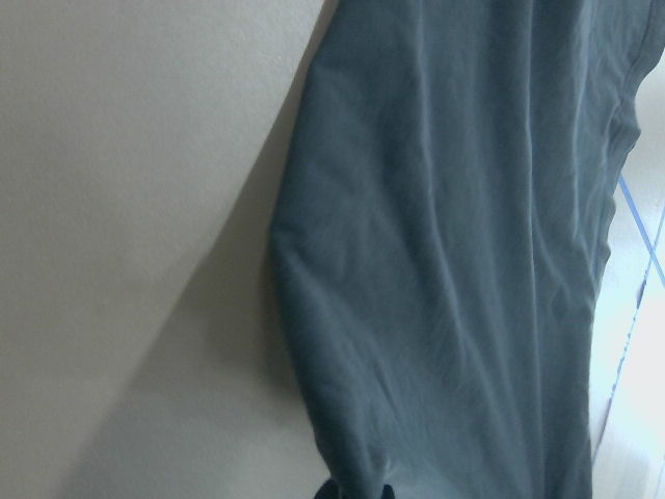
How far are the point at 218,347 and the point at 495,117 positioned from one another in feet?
0.655

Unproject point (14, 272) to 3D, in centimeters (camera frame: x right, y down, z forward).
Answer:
(-9.6, 0.6, 14.6)

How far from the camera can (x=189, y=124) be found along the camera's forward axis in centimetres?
17.6

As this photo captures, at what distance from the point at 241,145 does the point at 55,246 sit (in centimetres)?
7.6

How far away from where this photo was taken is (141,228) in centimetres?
16.9

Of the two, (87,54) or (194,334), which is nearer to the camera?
(87,54)

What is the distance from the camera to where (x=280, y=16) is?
193mm

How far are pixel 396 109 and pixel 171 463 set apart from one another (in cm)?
17.6

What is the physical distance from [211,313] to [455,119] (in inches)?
6.36

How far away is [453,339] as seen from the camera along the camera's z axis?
258 millimetres

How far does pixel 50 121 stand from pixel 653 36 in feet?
1.669

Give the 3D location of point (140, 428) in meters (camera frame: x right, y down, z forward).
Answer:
(-0.071, 0.065, 0.178)

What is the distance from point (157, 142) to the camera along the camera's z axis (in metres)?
0.169

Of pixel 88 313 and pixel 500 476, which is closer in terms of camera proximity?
pixel 88 313

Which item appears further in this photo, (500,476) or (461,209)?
(500,476)

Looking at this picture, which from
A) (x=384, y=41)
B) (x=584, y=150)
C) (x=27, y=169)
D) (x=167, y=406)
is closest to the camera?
(x=27, y=169)

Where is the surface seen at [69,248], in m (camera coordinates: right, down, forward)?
(-0.085, -0.001, 0.155)

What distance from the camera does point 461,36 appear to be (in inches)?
9.91

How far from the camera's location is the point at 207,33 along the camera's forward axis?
17.6 centimetres

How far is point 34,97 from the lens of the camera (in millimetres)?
143

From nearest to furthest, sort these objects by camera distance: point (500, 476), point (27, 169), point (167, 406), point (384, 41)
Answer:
point (27, 169) → point (167, 406) → point (384, 41) → point (500, 476)

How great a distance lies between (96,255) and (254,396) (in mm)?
90

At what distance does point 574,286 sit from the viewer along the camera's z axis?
36.7 cm
